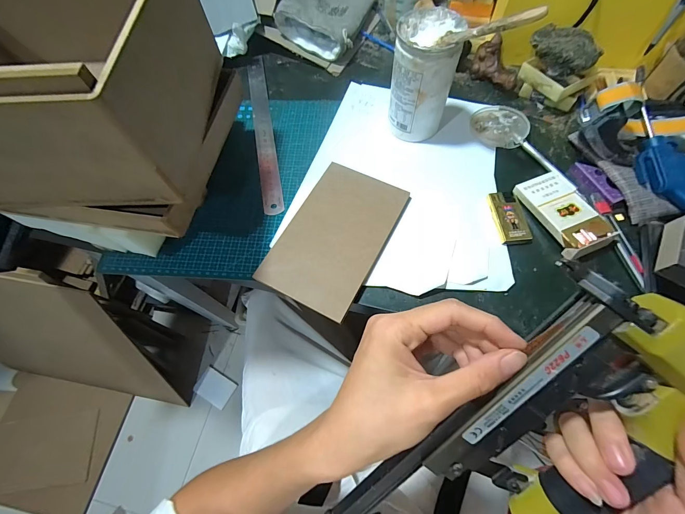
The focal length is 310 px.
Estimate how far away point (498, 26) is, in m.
0.291
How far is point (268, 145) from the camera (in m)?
0.462
